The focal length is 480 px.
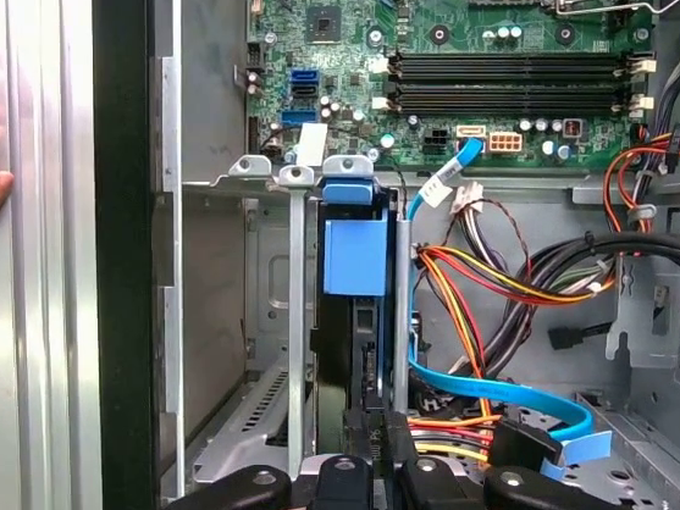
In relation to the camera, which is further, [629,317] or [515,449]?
[629,317]

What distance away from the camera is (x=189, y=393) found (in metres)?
0.22

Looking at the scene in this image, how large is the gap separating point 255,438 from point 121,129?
0.470 ft

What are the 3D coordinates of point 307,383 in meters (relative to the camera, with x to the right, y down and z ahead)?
(-0.012, 0.047, 0.179)

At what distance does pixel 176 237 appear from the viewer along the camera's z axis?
16.6cm

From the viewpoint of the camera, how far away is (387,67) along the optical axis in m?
0.29

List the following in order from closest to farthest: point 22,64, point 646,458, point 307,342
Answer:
1. point 307,342
2. point 646,458
3. point 22,64

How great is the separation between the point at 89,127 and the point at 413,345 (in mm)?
274

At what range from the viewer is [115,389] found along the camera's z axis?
164 millimetres

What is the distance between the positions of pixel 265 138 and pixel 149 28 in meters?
0.15

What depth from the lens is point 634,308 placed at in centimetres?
25.6

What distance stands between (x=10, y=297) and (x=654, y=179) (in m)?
0.44

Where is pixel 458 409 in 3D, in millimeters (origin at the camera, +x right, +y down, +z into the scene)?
(64, 83, 260)

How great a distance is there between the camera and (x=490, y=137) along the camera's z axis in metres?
0.29

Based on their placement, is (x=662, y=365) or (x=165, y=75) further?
(x=662, y=365)

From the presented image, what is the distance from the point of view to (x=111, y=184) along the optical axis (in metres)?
0.16

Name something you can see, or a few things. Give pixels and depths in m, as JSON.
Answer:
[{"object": "disk", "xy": [355, 256], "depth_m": 0.169}]

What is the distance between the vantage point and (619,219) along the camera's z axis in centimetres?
29.4
